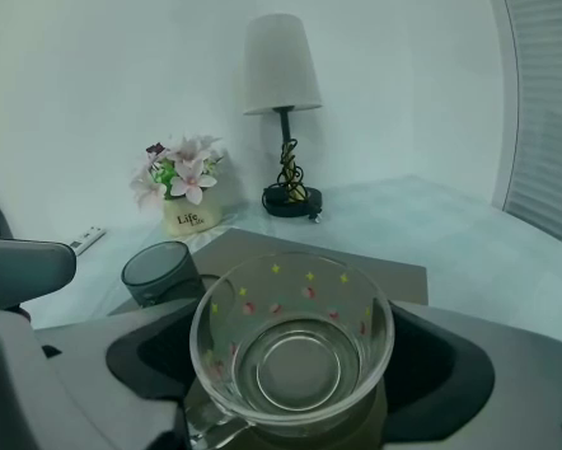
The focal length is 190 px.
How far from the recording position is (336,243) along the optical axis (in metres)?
0.28

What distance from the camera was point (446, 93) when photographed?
315 mm

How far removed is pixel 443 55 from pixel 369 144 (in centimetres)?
31.2

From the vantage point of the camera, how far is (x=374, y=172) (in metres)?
0.50

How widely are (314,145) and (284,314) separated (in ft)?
1.42

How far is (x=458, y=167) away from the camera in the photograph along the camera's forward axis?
361 mm

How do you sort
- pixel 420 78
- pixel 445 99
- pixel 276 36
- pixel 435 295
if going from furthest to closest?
pixel 420 78 > pixel 445 99 > pixel 276 36 > pixel 435 295

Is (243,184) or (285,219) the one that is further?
(243,184)

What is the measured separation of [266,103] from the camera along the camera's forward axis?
28.2cm

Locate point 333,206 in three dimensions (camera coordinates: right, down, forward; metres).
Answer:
(0.111, -0.038, 0.394)

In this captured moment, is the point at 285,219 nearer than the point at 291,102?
No

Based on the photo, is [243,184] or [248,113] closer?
[248,113]

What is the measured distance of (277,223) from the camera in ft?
1.20

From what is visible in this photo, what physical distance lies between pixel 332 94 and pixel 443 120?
300 mm

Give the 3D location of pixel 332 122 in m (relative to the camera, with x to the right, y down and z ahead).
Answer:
(0.126, -0.252, 0.425)

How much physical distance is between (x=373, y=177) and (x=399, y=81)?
0.28m

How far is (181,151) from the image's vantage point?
0.29 m

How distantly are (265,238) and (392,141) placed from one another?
0.48 m

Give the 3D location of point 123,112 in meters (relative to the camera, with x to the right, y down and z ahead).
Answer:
(-0.369, -0.252, 0.333)

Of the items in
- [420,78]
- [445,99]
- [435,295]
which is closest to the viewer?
[435,295]

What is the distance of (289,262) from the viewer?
0.10 meters

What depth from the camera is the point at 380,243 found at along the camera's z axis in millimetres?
263

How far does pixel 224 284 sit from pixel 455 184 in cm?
57.7
